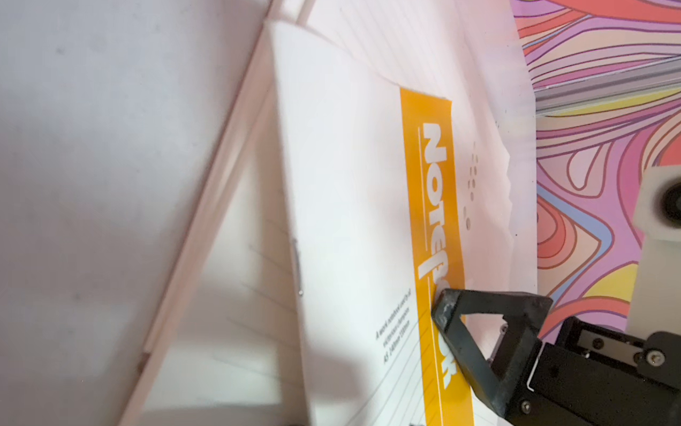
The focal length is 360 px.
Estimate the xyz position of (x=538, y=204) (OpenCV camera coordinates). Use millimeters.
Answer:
(374, -12, 668)

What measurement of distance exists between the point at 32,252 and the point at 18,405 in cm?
2.3

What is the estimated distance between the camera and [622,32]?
0.542 m

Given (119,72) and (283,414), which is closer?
(119,72)

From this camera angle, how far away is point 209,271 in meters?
0.080

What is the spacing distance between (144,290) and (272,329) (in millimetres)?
33

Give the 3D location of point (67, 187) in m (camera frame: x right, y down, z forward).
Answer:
(-0.047, -0.004, 0.064)

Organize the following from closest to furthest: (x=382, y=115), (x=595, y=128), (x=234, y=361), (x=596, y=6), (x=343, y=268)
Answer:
(x=234, y=361)
(x=343, y=268)
(x=382, y=115)
(x=596, y=6)
(x=595, y=128)

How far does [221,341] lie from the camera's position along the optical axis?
82mm

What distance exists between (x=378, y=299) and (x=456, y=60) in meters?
0.167

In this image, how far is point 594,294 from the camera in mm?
586

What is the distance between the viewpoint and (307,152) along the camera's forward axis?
0.311 feet

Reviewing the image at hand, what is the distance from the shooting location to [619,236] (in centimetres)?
58.5

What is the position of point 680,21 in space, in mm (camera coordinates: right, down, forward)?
(484, -252, 514)

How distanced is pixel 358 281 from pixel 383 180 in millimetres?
36

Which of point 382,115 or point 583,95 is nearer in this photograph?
point 382,115

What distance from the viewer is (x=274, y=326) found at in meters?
0.093

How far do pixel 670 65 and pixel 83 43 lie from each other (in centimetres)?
80.1

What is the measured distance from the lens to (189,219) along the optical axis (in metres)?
0.081

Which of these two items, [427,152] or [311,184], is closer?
[311,184]

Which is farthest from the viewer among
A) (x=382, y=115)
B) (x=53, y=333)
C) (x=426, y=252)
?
(x=426, y=252)

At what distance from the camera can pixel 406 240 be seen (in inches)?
5.77

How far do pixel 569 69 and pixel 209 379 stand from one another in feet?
2.420
